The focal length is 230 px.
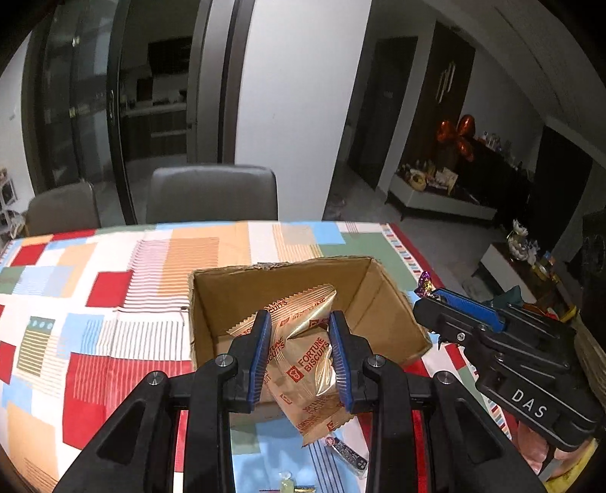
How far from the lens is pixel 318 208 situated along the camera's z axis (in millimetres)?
1571

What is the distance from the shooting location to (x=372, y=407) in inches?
2.46

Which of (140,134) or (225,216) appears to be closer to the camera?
(225,216)

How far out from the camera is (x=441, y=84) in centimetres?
165.4

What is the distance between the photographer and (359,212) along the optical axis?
2.293 metres

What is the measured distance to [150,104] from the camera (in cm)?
240.4

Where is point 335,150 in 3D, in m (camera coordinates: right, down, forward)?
(0.196, -0.576, 1.310)

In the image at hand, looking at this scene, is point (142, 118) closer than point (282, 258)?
No

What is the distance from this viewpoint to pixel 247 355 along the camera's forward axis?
0.083 meters

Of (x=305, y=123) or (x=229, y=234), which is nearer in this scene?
(x=229, y=234)

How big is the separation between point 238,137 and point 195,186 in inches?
27.45

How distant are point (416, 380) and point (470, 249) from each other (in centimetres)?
288.9

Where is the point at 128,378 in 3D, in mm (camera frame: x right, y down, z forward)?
(-262, 193, 234)

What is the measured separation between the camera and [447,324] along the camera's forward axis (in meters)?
0.108

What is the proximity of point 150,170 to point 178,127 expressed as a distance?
711mm

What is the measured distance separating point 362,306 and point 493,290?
2.255m

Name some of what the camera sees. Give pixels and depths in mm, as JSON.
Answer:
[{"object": "open cardboard box", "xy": [394, 304], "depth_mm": 270}]

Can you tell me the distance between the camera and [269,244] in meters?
0.533
